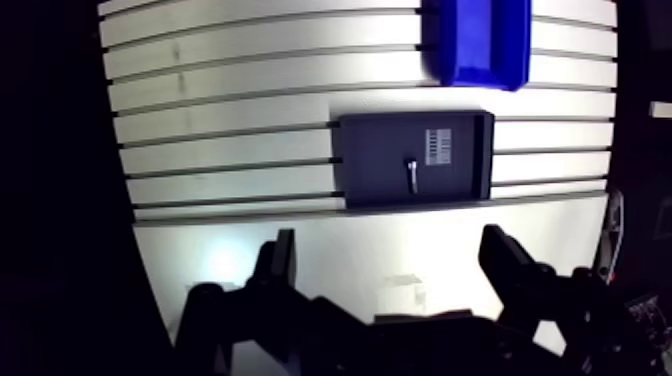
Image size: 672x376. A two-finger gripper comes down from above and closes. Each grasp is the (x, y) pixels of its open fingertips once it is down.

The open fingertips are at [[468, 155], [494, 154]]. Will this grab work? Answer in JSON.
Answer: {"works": true}

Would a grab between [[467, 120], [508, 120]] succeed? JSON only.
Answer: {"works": false, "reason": "off_balance"}

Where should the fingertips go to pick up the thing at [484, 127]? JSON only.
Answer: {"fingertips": [[468, 156], [494, 155]]}

